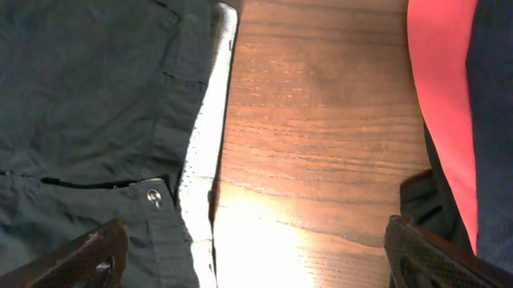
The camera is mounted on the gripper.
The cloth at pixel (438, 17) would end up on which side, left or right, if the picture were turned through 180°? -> left
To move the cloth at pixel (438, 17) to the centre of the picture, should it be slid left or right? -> left
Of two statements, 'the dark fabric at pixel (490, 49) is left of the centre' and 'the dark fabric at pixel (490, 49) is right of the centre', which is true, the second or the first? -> the second
